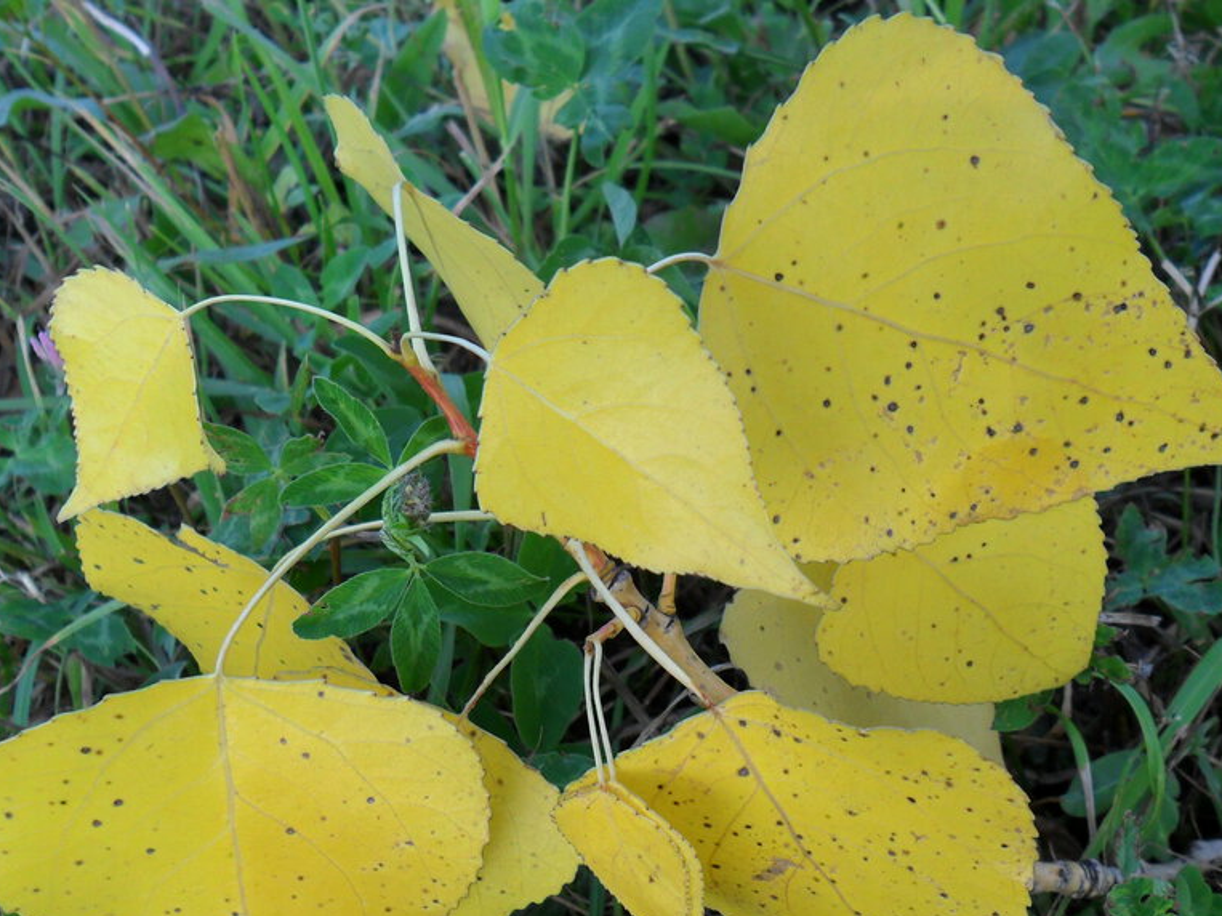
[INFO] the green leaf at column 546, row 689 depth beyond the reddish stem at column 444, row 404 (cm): 7
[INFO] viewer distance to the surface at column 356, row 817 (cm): 29
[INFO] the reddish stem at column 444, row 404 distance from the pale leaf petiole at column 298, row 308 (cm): 3
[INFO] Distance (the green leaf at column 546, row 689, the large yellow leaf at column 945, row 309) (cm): 13
